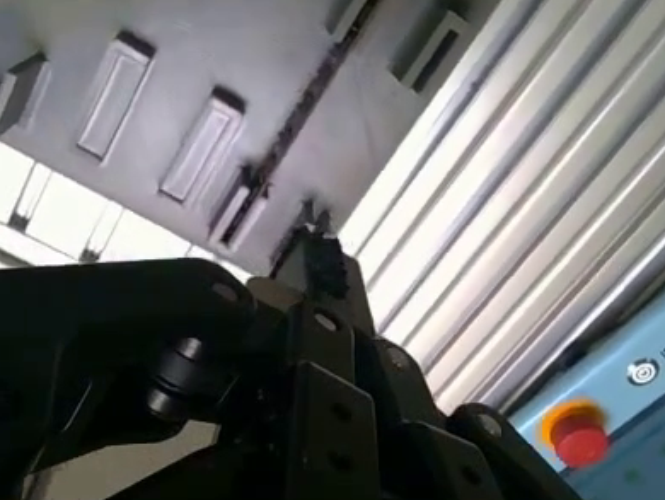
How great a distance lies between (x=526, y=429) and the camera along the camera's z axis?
0.38 m

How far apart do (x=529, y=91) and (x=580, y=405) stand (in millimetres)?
173

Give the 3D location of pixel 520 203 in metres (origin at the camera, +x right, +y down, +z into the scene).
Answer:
(0.097, -0.023, 0.358)

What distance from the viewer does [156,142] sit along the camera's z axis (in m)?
0.32

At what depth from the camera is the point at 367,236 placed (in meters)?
0.36

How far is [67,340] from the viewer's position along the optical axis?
8.2cm

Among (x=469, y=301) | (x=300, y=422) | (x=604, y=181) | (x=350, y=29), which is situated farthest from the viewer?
(x=469, y=301)

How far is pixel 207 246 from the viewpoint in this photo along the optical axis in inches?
13.64

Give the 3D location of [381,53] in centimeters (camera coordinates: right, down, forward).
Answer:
(2.2, -8.8, 31.3)

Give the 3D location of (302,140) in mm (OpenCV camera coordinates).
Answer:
(-14, -52, 327)

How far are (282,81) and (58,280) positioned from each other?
0.781 feet

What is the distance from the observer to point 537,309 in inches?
15.21

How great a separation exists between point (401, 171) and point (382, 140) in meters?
0.02

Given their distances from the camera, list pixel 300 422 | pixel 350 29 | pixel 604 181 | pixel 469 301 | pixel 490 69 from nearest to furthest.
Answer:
pixel 300 422 < pixel 350 29 < pixel 490 69 < pixel 604 181 < pixel 469 301

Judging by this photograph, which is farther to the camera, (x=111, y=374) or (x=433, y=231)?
(x=433, y=231)

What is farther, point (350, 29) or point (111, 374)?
point (350, 29)

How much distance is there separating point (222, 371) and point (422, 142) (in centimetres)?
25.3

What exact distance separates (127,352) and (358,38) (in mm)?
241

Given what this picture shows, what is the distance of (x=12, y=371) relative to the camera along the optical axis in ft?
0.24

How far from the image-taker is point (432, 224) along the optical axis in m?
0.36

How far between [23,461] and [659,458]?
1.377ft

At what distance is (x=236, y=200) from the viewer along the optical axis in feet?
1.04

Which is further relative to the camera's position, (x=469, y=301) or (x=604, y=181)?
(x=469, y=301)
